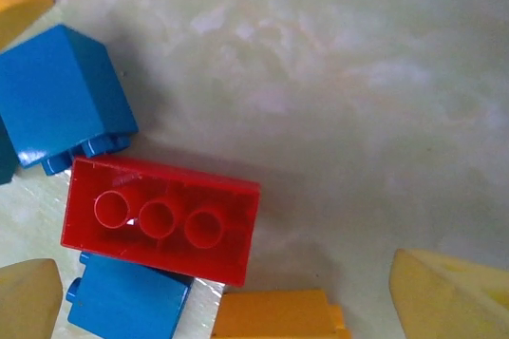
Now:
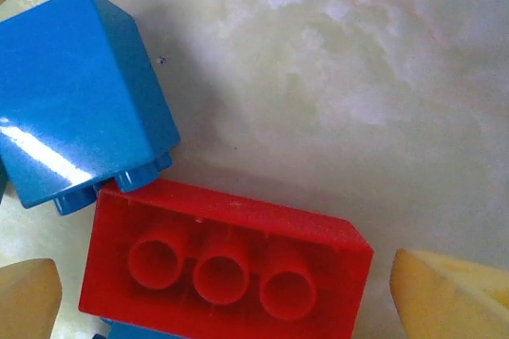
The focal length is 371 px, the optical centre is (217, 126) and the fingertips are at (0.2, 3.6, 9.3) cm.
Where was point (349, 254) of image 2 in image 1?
[244, 197]
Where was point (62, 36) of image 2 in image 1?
[47, 56]
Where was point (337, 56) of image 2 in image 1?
[246, 64]
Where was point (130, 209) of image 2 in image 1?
[95, 171]
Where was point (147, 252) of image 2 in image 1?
[107, 202]
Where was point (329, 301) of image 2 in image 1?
[234, 236]
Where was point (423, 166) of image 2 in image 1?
[316, 143]
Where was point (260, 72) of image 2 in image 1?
[193, 79]
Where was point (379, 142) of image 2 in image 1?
[281, 126]
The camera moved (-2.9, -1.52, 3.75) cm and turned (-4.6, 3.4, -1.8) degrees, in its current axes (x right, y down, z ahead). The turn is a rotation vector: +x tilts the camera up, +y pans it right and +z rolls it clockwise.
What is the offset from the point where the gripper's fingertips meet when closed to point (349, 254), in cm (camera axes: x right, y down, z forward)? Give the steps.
Match in image 1: (244, 197)
Lens distortion: small
Without the rotation = (244, 197) rotated by (4.6, -3.4, 1.8) degrees = (220, 167)
Shift in x = 220 − 349 = -129 px
Pixels from centre = 220 − 217 = 3 px
Depth = (focal length × move right − pixels from centre × move ahead) ÷ shift = (371 × (-2.9) − 3 × 3.75) ÷ (-129) = (-1075.9 − 11.25) ÷ (-129) = -1087.15 ÷ (-129) = 8.4 cm
Right of the camera = (x − centre x) × depth ÷ focal length = (349 − 217) × 8.4 ÷ 371 = 3.0 cm
Down from the camera = (y − centre y) × depth ÷ focal length = (254 − 126) × 8.4 ÷ 371 = 2.9 cm
From the fingertips = (right, down, depth) − fingertips = (3.0, 2.9, 8.4) − (0.2, 3.6, 9.3) = (2.8, -0.7, -0.9) cm
Would closing now pinch that exact spot? maybe
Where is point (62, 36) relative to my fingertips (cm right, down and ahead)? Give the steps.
Match in image 1: (47, 56)
Lens distortion: small
Without the rotation = (47, 56) rotated by (4.6, -3.4, 1.8) degrees = (19, 16)
Shift in x = 19 − 62 = -43 px
Pixels from centre = 19 − 217 = -198 px
Depth = (focal length × move right − pixels from centre × move ahead) ÷ shift = (371 × (-2.9) − (-198) × 3.75) ÷ (-43) = (-1075.9 − (-742.5)) ÷ (-43) = -333.4 ÷ (-43) = 7.8 cm
Right of the camera = (x − centre x) × depth ÷ focal length = (62 − 217) × 7.8 ÷ 371 = -3.3 cm
Down from the camera = (y − centre y) × depth ÷ focal length = (36 − 126) × 7.8 ÷ 371 = -1.9 cm
From the fingertips = (right, down, depth) − fingertips = (-3.3, -1.9, 7.8) − (0.2, 3.6, 9.3) = (-3.5, -5.5, -1.5) cm
Would closing now pinch that exact spot? no
